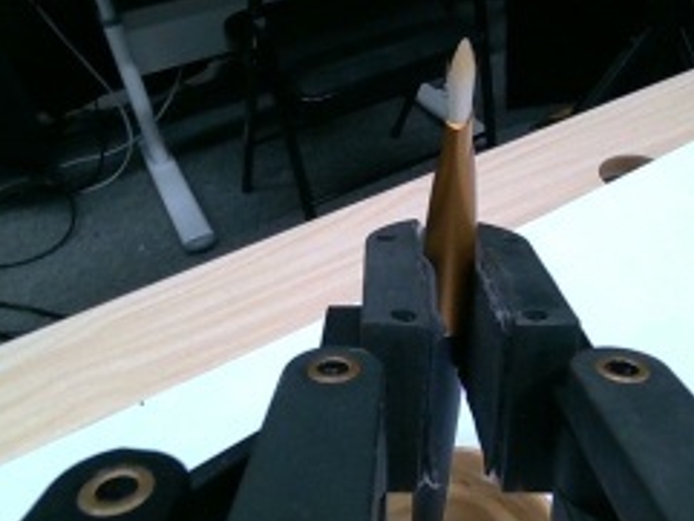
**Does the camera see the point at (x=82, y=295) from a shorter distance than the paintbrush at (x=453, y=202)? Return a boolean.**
False

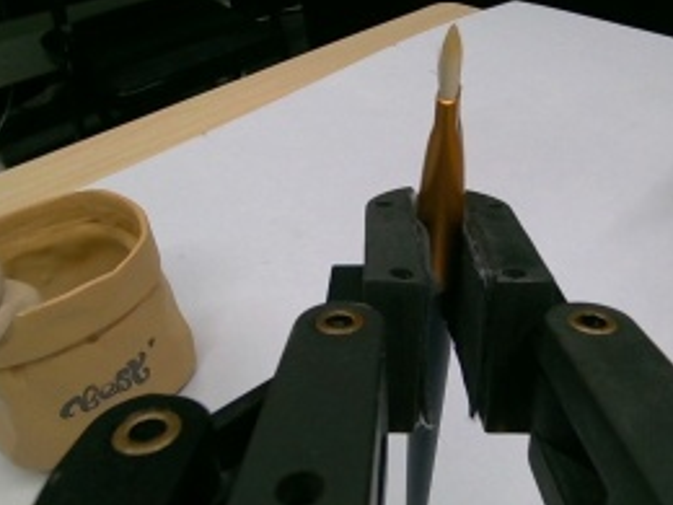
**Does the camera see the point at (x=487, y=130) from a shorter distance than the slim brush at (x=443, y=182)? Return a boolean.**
False

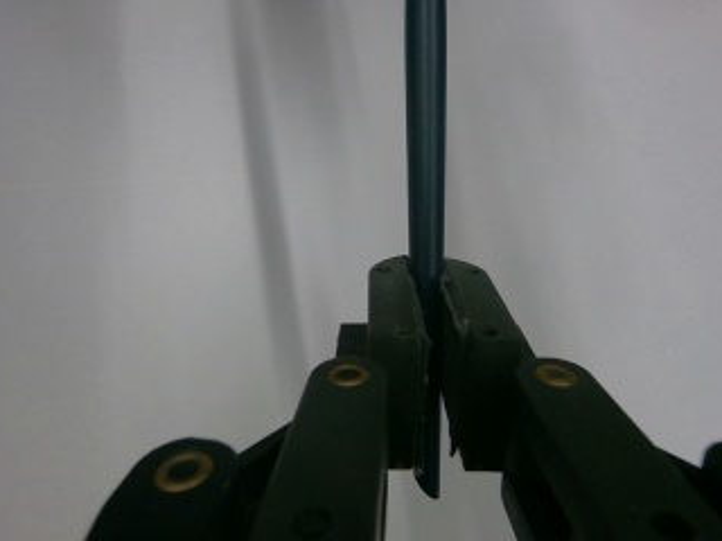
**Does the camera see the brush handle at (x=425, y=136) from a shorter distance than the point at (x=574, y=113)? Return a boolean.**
True

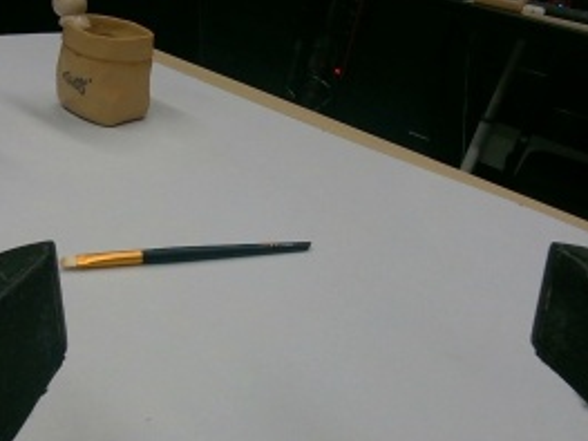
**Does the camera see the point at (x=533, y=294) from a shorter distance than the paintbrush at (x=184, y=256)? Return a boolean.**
False

